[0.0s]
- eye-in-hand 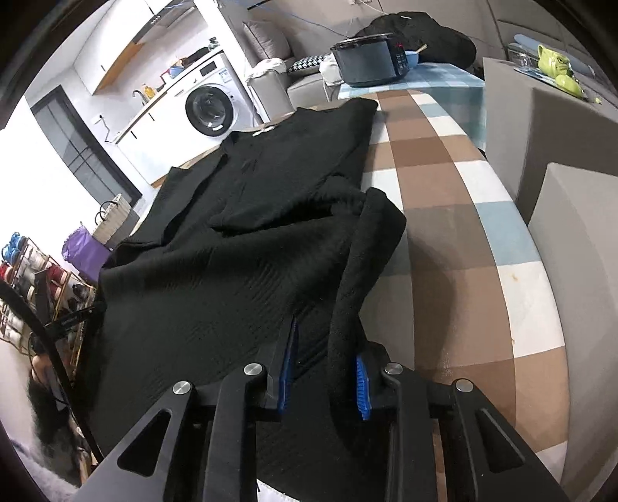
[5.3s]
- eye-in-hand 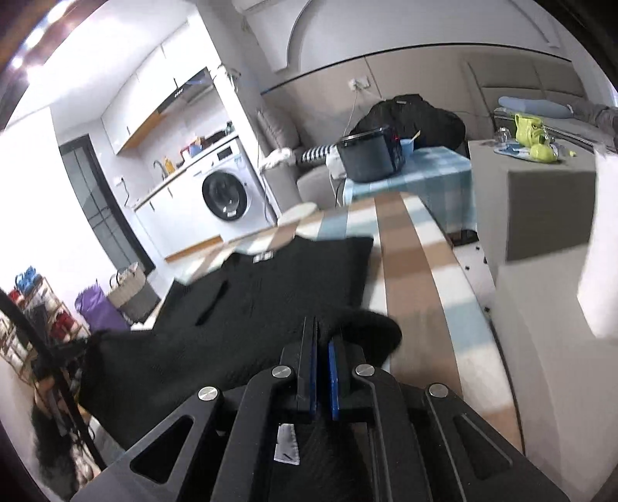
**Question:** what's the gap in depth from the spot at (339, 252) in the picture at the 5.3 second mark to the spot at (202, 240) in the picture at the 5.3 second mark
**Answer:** 245 centimeters

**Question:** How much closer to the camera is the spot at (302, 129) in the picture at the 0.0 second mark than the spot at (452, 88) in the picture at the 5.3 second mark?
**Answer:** 153 centimeters

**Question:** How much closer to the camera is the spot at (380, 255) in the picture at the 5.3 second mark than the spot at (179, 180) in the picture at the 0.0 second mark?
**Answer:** 13 centimeters

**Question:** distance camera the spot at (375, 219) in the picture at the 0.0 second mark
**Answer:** 13 centimeters

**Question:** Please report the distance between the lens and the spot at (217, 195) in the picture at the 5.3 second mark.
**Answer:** 233 centimeters

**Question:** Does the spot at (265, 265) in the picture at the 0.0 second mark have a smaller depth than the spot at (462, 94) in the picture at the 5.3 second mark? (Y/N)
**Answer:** Y

